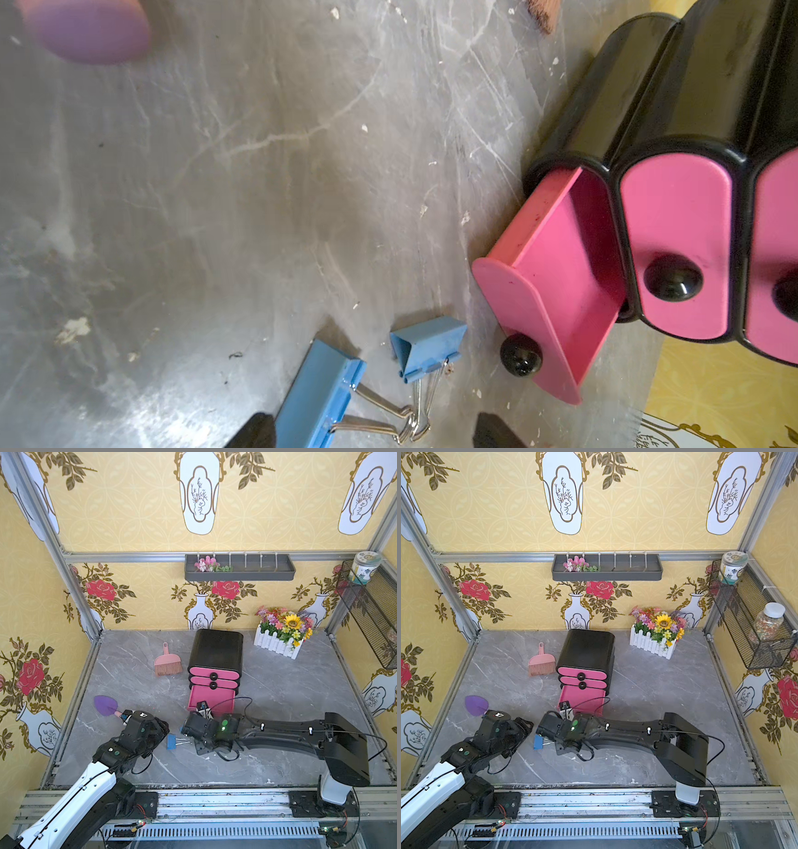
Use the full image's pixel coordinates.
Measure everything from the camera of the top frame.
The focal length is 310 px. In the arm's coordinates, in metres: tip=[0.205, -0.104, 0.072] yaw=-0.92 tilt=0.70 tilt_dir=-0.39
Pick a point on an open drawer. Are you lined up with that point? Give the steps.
Open drawer: pixel (561, 276)
Spot straight below the gripper: (285, 351)
Gap right in the image ≈ 0.270 m
Gap up in the image ≈ 0.004 m
Image right, in the arm's axes = (cos(yaw), sin(yaw)) = (cos(-0.92), sin(-0.92)) = (0.606, -0.796)
Image up, in the arm's axes = (-sin(yaw), cos(yaw)) = (0.796, 0.606)
Move = gap right × image right + gap up × image up = 0.270 × (0.606, -0.796) + 0.004 × (0.796, 0.606) = (0.167, -0.212) m
New position = tip + move = (0.205, -0.104) + (0.167, -0.212) = (0.372, -0.316) m
Length of the move = √(0.167² + (-0.212)²) = 0.270 m
Lined up (within 0.02 m)? 0.270 ≥ 0.02, so no
